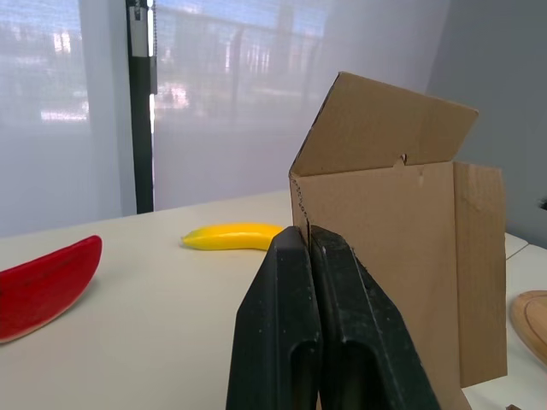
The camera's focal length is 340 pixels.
Operator: which of the point at (107, 89) and the point at (438, 277) does the camera see from farther away
(a) the point at (438, 277) (b) the point at (107, 89)
Robot: b
Operator: If you measured from the camera, would the point at (449, 238) or the point at (193, 61) be closer?
(a) the point at (193, 61) (b) the point at (449, 238)
Robot: b
Operator: The point at (449, 238) is how far from the point at (107, 89)?
(a) 20.9cm (b) 63.5cm (c) 36.4cm
Robot: b
Operator: Given the point at (486, 298) and the point at (122, 137), return the one farther from the camera.
(a) the point at (486, 298) (b) the point at (122, 137)
Robot: b
Operator: Are the camera and the point at (377, 161) separated by more than 23cm?
(a) Yes (b) No
Robot: b
Operator: Determine the distance from the point at (486, 298) to the point at (122, 137).
(a) 25.3cm (b) 66.0cm (c) 40.9cm
Robot: b
